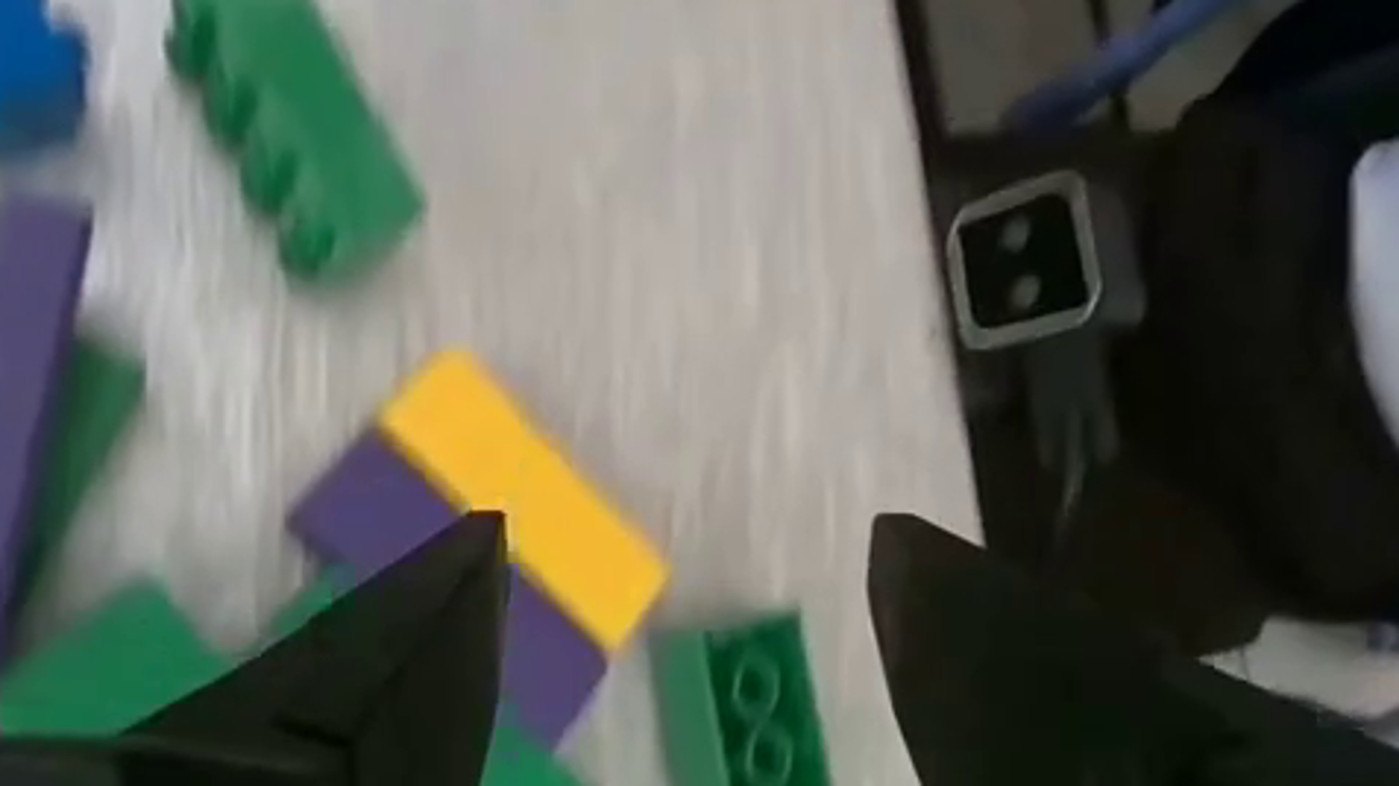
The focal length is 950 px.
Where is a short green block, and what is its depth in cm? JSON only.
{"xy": [746, 743], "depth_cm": 22.0}
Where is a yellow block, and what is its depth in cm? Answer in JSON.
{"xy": [464, 435], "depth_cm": 20.7}
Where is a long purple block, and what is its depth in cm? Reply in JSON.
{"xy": [27, 283], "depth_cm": 15.4}
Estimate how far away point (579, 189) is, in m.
0.255
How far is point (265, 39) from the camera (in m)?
0.189
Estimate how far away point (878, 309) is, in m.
0.303
